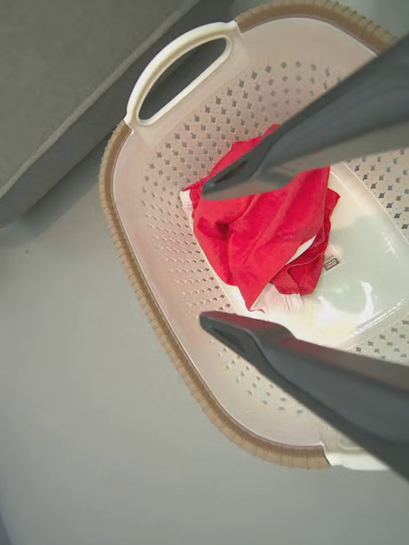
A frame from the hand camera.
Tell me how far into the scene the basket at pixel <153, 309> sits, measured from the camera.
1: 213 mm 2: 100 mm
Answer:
1
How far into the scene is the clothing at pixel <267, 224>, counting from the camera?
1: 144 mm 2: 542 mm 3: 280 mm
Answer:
3
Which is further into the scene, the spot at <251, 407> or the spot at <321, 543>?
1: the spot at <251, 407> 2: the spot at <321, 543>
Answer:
2
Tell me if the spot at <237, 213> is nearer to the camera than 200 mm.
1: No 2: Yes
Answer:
1
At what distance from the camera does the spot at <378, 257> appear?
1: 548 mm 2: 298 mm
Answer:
2
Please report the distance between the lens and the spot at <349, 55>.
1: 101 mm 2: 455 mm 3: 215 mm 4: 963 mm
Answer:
3
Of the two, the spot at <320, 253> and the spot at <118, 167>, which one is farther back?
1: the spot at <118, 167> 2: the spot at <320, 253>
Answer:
2
